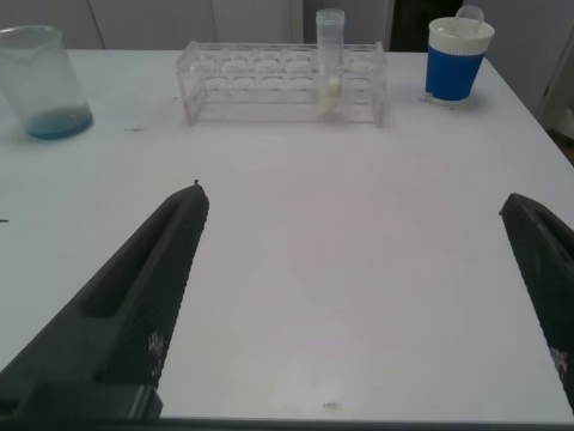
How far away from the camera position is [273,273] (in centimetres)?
31.1

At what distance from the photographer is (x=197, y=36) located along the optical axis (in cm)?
135.4

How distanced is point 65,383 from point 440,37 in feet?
1.644

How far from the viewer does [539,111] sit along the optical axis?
147.6 cm

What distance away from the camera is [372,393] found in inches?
9.32

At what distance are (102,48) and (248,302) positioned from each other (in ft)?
4.701

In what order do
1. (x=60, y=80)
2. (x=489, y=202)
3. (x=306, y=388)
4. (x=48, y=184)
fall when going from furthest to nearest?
(x=60, y=80) → (x=48, y=184) → (x=489, y=202) → (x=306, y=388)

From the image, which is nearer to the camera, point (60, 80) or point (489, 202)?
point (489, 202)

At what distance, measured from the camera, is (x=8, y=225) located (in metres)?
0.371

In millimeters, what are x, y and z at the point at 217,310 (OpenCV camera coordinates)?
(-50, 70, 290)

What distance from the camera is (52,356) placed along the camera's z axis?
6.8cm

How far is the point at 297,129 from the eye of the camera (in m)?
0.467

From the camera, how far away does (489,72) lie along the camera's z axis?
1.850 ft

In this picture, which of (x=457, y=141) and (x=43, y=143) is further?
(x=43, y=143)

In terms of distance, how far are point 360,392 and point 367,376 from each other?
0.037ft

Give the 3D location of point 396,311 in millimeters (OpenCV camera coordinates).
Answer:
(80, 70, 277)

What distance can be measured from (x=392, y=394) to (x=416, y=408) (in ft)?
0.053

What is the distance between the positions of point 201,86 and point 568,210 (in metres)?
0.420

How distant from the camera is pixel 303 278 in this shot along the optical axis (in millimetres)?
305

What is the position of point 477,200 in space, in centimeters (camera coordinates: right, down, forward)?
(18.4, -1.4, 35.8)

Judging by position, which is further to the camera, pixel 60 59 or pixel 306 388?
pixel 60 59

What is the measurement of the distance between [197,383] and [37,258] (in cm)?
18.8

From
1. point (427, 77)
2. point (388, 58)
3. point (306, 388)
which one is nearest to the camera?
point (306, 388)
